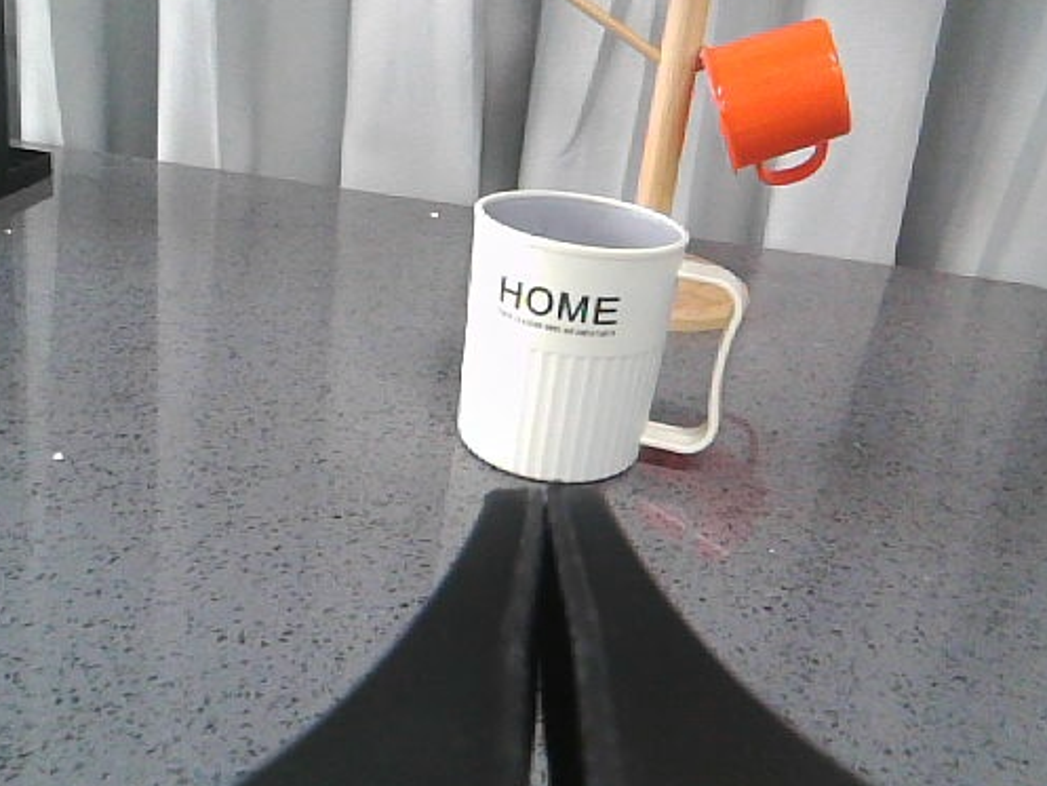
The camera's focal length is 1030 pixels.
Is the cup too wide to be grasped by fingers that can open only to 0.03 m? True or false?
true

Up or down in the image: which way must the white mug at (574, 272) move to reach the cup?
up

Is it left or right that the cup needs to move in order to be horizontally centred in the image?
left

